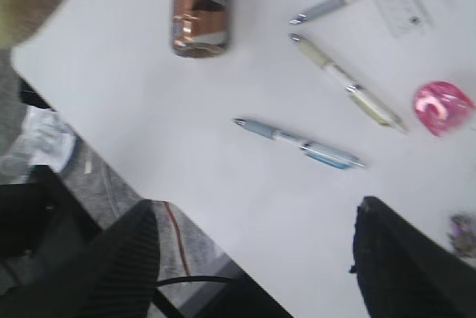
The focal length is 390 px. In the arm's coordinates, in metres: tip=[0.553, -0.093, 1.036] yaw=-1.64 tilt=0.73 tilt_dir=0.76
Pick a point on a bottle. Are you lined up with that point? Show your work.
Bottle: pixel (201, 6)
Where the gripper would land if lowered straight down: (410, 165)
Offset right in the picture ~ -0.187 m
Offset up in the picture ~ 0.157 m
Picture right, in the arm's axes = (cos(yaw), sin(yaw)) = (cos(-1.64), sin(-1.64)) = (-0.069, -0.998)
Picture up, in the arm's axes = (-sin(yaw), cos(yaw)) = (0.998, -0.069)
Move = offset right * picture right + offset up * picture up = -0.187 * (-0.069, -0.998) + 0.157 * (0.998, -0.069) = (0.170, 0.176) m
New position = tip + move = (0.553, -0.093) + (0.170, 0.176) = (0.723, 0.083) m
Length of the move = sqrt(0.170**2 + 0.176**2) = 0.245 m
Lined up (within 0.02 m)? 0.245 >= 0.02, so no
